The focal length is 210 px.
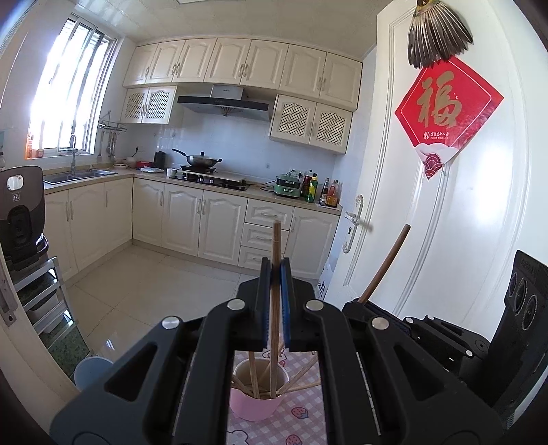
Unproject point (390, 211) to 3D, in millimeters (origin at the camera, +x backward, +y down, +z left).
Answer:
(-620, 1, -374)

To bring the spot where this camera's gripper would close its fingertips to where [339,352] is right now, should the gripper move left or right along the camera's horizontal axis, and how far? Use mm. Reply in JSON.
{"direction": "right", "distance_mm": 20}

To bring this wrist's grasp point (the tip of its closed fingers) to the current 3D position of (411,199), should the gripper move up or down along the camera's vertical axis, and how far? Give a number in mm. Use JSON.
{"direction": "up", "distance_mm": 69}

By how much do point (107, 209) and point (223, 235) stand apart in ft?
3.656

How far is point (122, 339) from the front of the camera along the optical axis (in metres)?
0.813

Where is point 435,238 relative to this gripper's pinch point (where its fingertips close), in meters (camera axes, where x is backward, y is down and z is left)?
(-0.283, 0.035, -0.400)

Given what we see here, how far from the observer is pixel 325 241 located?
1845mm

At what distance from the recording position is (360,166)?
1585mm

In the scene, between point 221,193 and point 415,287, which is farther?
point 221,193

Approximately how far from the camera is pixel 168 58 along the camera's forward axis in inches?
62.69

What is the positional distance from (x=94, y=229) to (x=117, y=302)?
64.6 centimetres

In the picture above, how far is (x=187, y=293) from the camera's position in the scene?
145.1cm

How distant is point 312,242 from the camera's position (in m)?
1.853

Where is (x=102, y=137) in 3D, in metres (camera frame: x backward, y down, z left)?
(-1.620, -0.804, 1.897)

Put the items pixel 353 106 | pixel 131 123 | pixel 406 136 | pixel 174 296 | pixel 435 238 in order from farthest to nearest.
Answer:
pixel 131 123 → pixel 353 106 → pixel 174 296 → pixel 406 136 → pixel 435 238

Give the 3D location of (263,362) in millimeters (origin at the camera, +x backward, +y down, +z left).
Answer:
(-233, 206, 16)

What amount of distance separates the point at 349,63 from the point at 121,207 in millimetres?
2603

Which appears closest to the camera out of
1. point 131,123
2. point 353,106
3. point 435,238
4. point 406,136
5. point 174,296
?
point 435,238

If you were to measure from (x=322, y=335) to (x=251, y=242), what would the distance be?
72.28 inches

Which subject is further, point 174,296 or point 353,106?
point 353,106

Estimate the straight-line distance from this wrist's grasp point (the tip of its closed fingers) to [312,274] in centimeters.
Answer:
192.3

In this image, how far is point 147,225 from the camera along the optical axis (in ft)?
6.070

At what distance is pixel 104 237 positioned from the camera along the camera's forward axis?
1.405m

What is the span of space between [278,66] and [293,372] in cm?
212.1

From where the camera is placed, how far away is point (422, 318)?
1.265 feet

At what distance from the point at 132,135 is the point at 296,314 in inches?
115.21

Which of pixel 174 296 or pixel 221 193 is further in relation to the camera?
pixel 221 193
